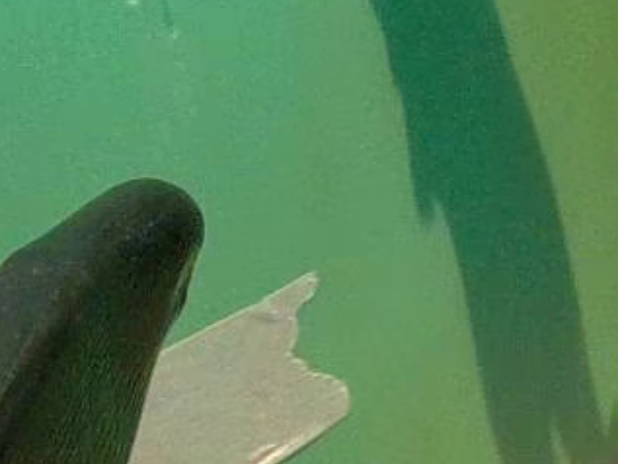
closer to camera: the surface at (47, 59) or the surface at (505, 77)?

surface at (47, 59)

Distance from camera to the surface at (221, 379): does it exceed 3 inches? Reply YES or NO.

YES

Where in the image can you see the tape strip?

(227, 410)

